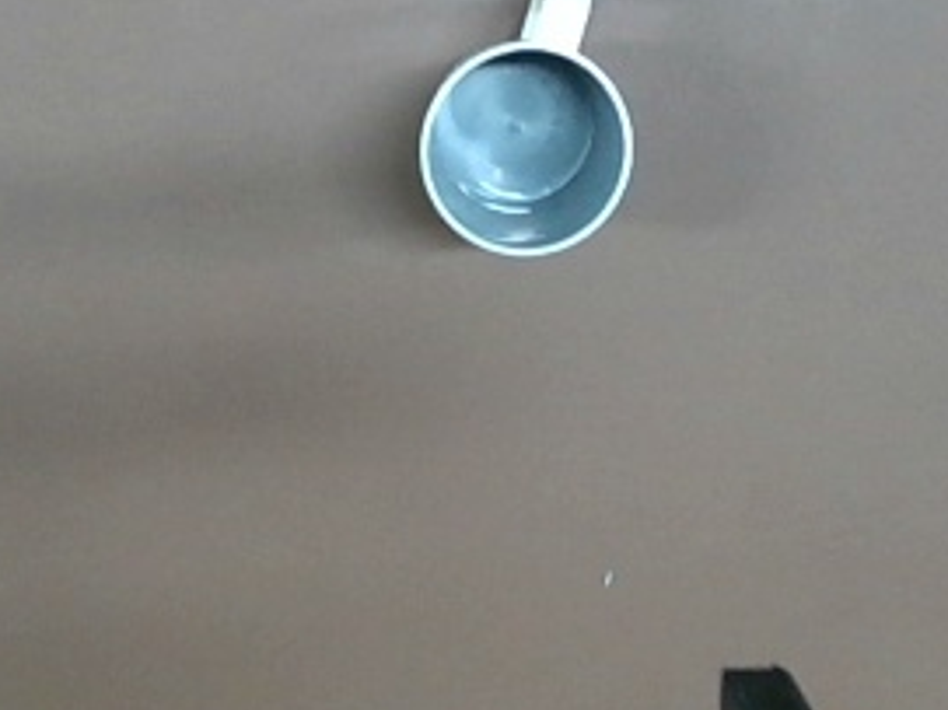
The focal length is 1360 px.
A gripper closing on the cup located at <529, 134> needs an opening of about 0.093 m.
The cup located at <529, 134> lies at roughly 0.602 m from the camera.
